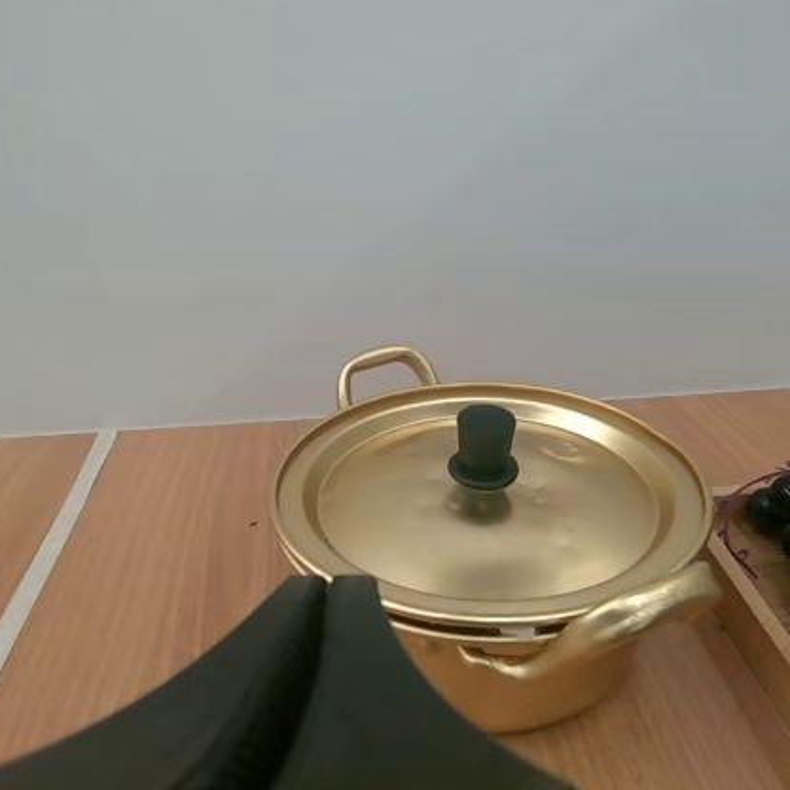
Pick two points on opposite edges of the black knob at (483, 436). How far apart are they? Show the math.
Real size: about 3.3 cm
Endpoints: (483, 404), (483, 489)
Size in pixels = 489 - 404 = 85 px
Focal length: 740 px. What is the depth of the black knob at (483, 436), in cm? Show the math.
Depth = focal length * real size / size in pixels = 740 * 3.3 / 85 = 28.7 cm
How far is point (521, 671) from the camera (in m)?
0.23
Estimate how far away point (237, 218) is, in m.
0.44
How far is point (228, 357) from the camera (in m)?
0.48
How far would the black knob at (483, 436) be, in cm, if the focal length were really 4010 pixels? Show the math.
Depth = focal length * real size / size in pixels = 4010 * 3.3 / 85 = 155.7 cm
